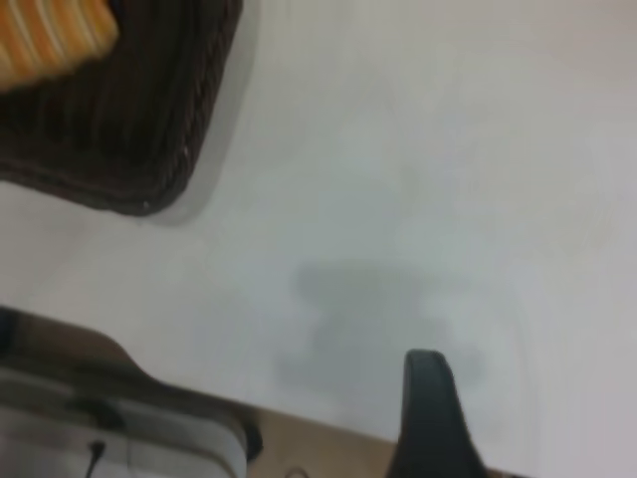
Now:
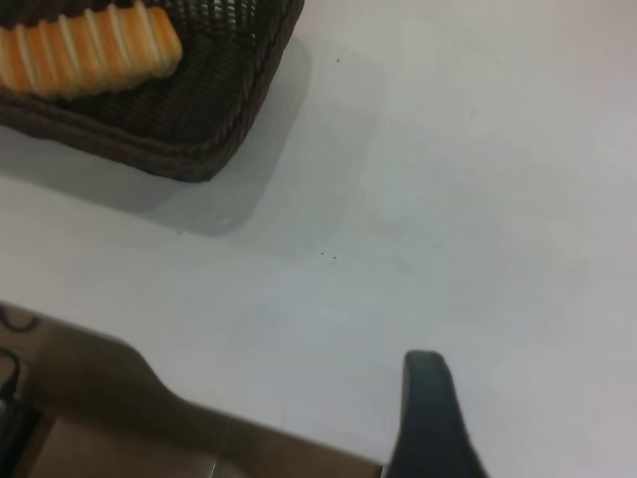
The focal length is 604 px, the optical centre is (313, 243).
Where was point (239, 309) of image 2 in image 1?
[202, 297]
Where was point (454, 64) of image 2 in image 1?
[413, 15]
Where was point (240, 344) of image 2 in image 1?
[205, 329]
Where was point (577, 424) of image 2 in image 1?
[495, 384]
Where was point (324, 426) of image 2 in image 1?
[282, 396]
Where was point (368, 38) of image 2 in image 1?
out of view
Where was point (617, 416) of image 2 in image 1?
[530, 376]
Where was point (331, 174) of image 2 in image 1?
[285, 154]
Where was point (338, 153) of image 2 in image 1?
[292, 130]
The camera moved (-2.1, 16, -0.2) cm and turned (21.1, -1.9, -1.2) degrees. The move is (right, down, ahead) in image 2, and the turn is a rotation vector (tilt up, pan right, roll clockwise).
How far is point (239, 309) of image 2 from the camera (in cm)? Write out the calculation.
In image 1: (202, 297)
Lens distortion: small
Corrected for the turn = (202, 297) rotated by (-21.1, 1.9, 1.2) degrees = (208, 537)
Shift in y = 537 - 309 = 228 px
Pixels from centre = 537 - 243 = 294 px
Depth = (focal length * move down - pixels from centre * move ahead) / shift = (604 * 16 - 294 * (-0.2)) / 228 = (9664 - (-58.8)) / 228 = 9722.8 / 228 = 42.6 cm
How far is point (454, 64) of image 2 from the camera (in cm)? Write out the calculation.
In image 1: (413, 15)
Lens distortion: small
Corrected for the turn = (413, 15) rotated by (-21.1, 1.9, 1.2) degrees = (429, 249)
Shift in y = 249 - 64 = 185 px
Pixels from centre = 249 - 243 = 6 px
Depth = (focal length * move down - pixels from centre * move ahead) / shift = (604 * 16 - 6 * (-0.2)) / 185 = (9664 - (-1.2)) / 185 = 9665.2 / 185 = 52.2 cm
